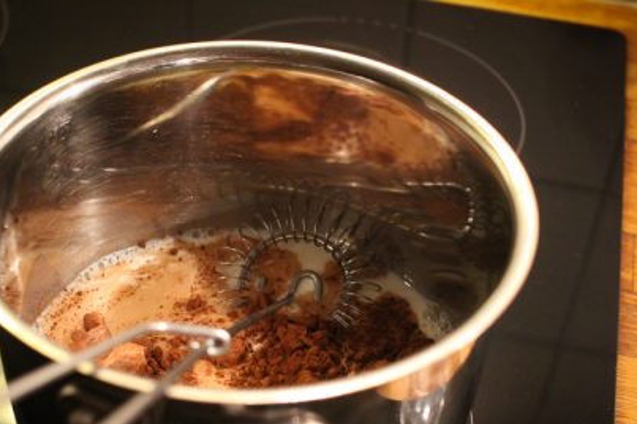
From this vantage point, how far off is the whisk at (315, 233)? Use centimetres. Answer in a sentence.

I'd estimate 51.1 cm.

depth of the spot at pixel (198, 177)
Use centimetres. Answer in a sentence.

I'd say 50.5 cm.

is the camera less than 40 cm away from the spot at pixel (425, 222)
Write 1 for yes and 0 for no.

0

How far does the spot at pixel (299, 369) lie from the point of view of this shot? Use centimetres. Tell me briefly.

44.4 cm from the camera.

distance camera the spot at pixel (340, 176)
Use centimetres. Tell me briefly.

Roughly 50.3 cm.

